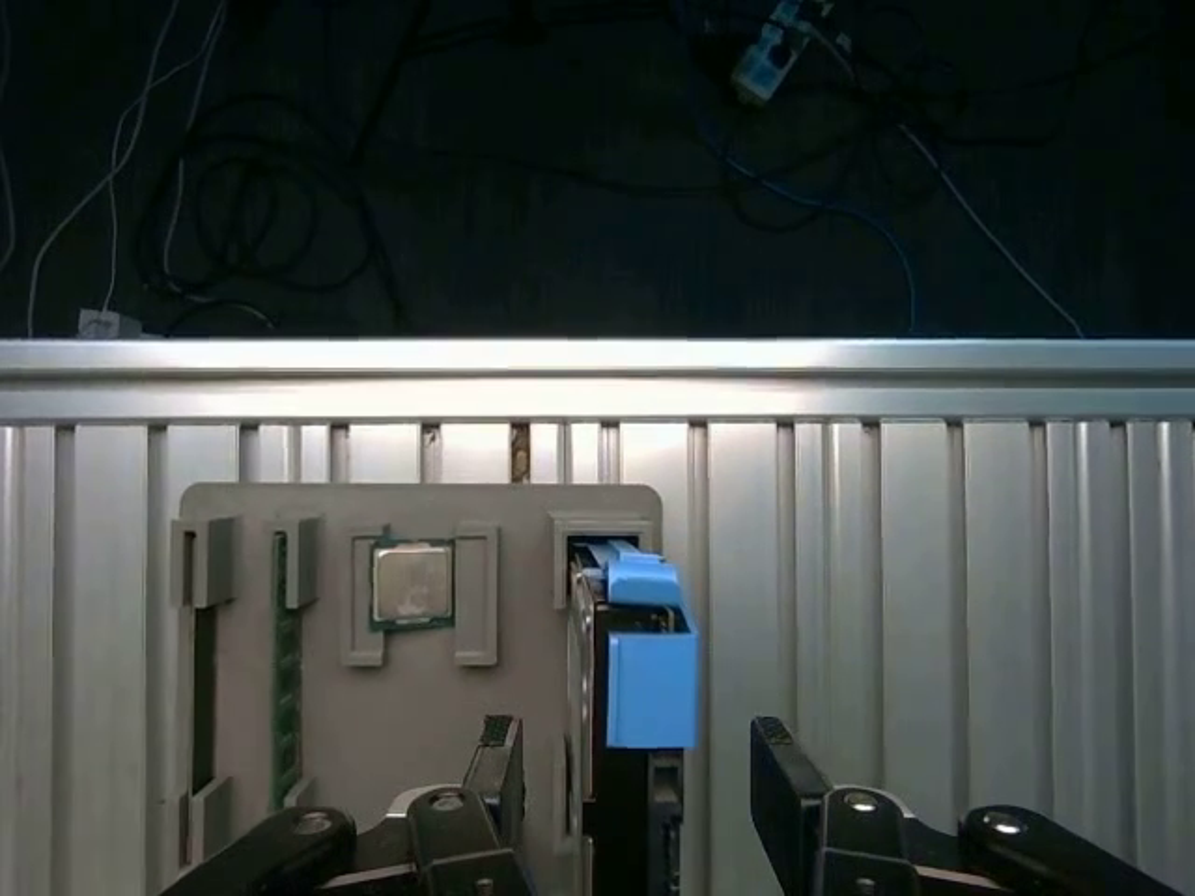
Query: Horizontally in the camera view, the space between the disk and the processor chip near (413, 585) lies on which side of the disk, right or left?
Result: Left.
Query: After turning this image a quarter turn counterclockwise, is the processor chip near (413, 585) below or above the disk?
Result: Below.
